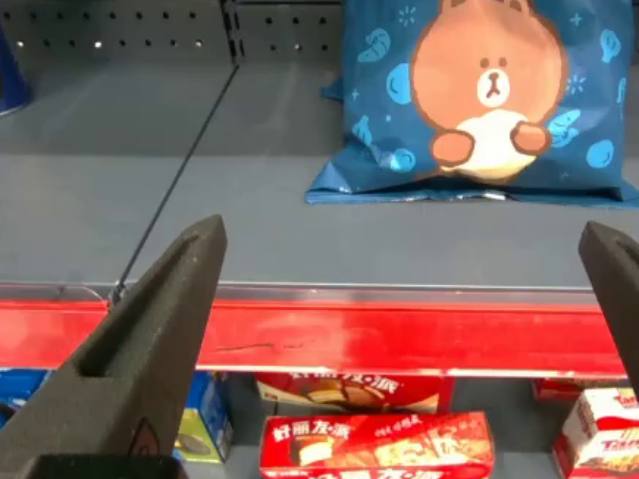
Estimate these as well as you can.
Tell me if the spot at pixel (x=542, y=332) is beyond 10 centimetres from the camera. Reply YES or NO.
YES
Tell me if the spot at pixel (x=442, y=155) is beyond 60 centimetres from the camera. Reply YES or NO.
NO
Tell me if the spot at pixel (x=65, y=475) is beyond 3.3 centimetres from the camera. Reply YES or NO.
YES
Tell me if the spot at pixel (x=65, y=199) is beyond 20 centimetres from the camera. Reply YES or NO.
YES
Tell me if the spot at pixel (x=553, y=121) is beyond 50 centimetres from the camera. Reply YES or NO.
NO
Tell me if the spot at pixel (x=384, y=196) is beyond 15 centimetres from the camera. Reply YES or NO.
YES
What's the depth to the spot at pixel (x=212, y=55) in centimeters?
49.2
